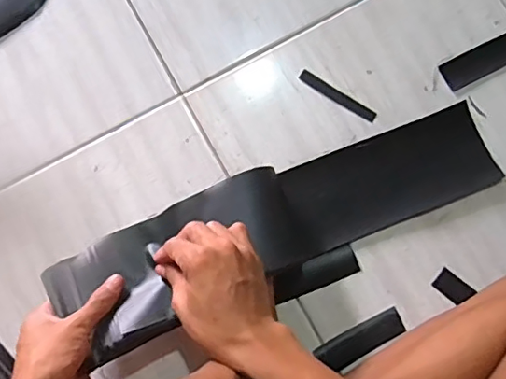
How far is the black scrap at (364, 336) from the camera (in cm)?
55.7
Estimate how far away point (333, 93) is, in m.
0.618
